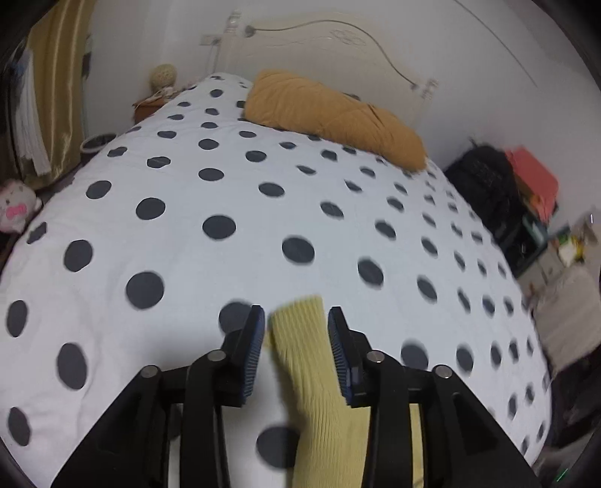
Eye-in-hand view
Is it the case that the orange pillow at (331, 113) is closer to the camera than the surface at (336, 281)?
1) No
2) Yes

1) No

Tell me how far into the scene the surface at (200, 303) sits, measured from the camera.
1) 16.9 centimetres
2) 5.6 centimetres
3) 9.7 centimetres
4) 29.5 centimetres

4) 29.5 centimetres

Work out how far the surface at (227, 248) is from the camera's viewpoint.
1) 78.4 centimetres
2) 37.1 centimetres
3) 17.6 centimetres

2) 37.1 centimetres

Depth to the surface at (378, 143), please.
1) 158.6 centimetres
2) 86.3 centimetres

2) 86.3 centimetres

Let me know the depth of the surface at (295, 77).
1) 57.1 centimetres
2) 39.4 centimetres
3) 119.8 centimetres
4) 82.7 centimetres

4) 82.7 centimetres

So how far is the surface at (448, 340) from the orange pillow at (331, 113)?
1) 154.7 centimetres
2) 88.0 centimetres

2) 88.0 centimetres

